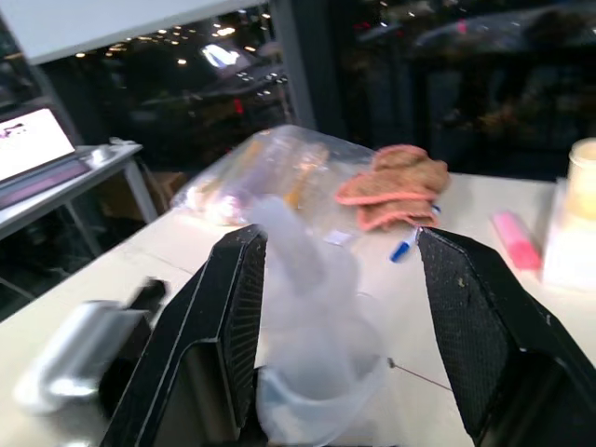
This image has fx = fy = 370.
**Question:** Tell me if the pink marker is wider than 5.5 centimeters.
(1) Yes
(2) No
**Answer:** (2)

**Question:** The pink marker — depth?
(1) 82 centimeters
(2) 45 centimeters
(3) 152 centimeters
(4) 281 centimeters
**Answer:** (2)

